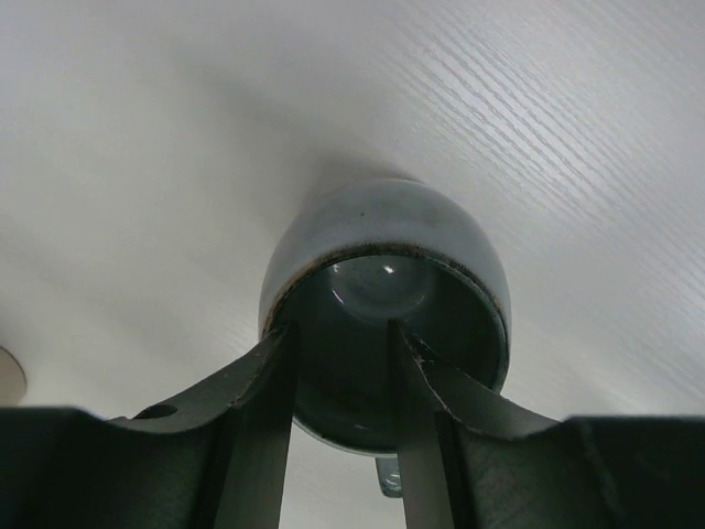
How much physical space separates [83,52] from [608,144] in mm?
237

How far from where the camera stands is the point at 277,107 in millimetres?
193

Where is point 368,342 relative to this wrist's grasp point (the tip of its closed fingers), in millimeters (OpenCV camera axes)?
(11, 12, 41)

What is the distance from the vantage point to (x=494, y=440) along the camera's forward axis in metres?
0.041

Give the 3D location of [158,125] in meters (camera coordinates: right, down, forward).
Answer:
(-0.090, -0.066, 0.199)

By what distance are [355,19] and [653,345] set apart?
8.57 inches

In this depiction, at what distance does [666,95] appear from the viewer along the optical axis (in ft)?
0.593

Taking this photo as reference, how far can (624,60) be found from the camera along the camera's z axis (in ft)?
0.581

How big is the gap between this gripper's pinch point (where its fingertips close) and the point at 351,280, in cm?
5.9

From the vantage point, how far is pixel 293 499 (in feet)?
0.918

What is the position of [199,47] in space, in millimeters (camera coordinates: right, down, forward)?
(-66, -96, 186)

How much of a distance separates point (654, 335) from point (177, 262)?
0.250 metres

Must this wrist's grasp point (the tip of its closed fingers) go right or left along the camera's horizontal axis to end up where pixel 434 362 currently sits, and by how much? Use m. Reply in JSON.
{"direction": "right", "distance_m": 0.023}

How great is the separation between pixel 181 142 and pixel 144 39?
45 millimetres

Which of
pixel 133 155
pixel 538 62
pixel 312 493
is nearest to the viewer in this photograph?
pixel 538 62

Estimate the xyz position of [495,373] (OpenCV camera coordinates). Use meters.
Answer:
(0.048, 0.035, 0.144)

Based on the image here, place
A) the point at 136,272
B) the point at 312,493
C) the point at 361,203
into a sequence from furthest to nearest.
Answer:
the point at 312,493 → the point at 136,272 → the point at 361,203

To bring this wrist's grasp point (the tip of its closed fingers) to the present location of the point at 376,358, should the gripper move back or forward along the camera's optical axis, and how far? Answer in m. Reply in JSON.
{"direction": "forward", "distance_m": 0.033}

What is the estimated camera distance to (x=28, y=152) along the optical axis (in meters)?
0.208

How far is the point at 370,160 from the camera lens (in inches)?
7.82

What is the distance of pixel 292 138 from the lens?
19.7 centimetres

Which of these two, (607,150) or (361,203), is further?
(607,150)

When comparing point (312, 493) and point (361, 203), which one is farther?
point (312, 493)

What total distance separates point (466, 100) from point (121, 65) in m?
0.154

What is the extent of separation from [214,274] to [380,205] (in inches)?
4.75

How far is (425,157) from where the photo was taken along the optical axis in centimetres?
19.6
